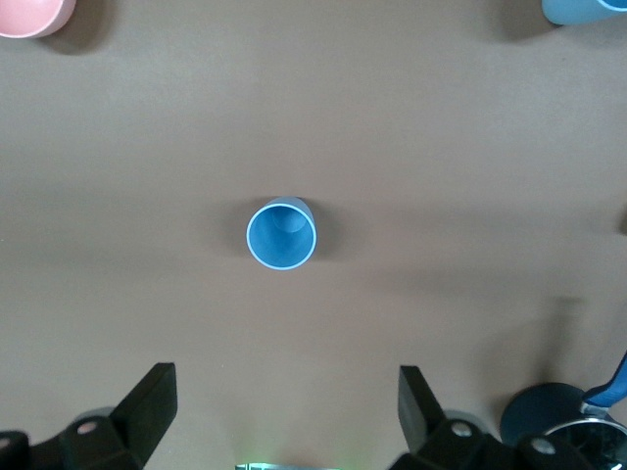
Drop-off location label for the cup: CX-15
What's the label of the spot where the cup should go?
The cup should go to CX-15.
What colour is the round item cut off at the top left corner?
It's pink.
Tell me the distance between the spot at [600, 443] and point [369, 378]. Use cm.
Approx. 32.6 centimeters
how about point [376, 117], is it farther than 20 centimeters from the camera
Yes
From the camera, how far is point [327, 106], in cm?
Approx. 48.6 centimeters
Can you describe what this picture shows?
A gripper's view down onto a plain greyish-beige surface with a blue cup near the middle, a pink item and another blue item cut off at the top corners, and a shiny metal object with a blue handle at the lower right.
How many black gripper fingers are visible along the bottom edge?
Two black gripper fingers are visible.
